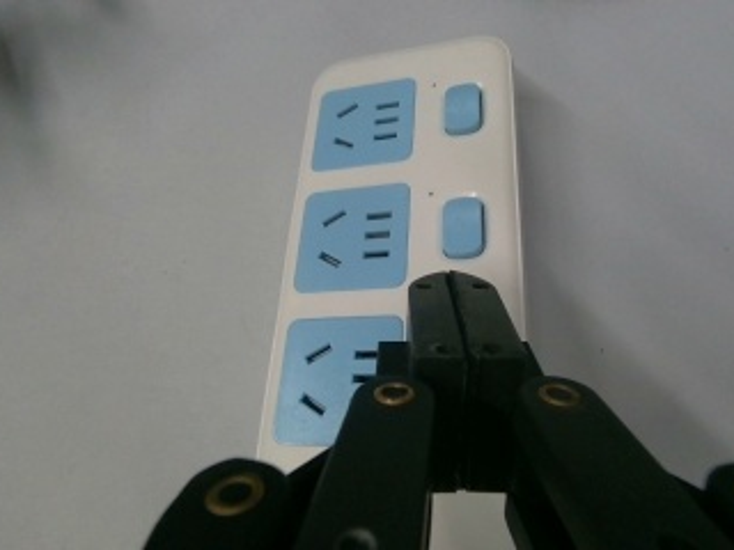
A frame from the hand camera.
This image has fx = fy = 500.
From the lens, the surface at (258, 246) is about 198 mm away.
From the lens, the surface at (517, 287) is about 127 mm away.
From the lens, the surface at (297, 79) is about 229 mm away.
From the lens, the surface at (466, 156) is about 147 mm away.
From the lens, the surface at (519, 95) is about 186 mm away.
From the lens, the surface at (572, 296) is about 150 mm away.
